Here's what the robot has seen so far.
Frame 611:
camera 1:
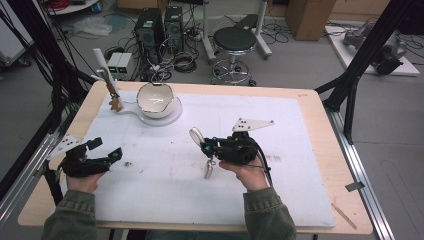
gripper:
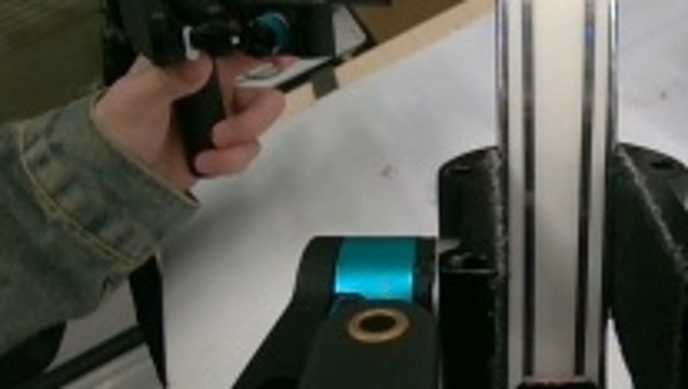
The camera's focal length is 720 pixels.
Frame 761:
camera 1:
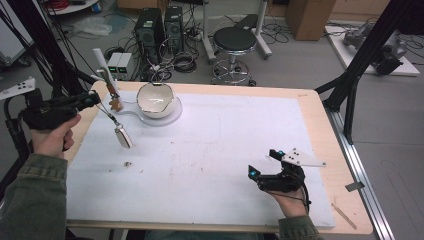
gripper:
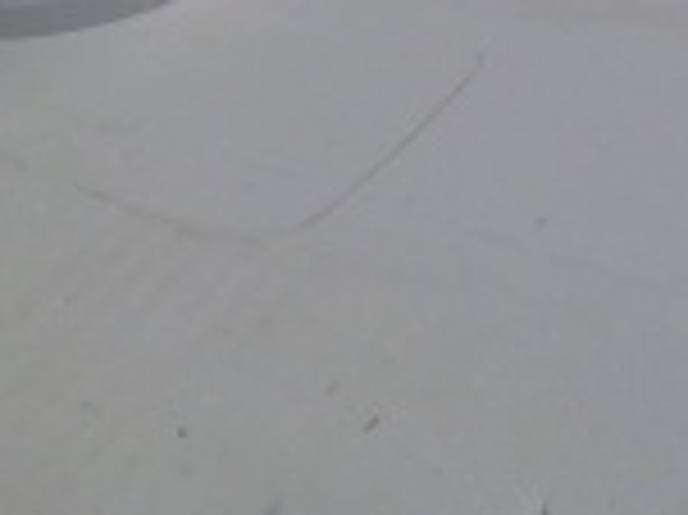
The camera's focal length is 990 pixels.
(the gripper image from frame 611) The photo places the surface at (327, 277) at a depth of 8.6 cm.
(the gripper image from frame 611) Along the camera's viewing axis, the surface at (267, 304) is 38.5 cm out.
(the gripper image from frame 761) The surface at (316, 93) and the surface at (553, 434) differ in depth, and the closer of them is the surface at (553, 434).
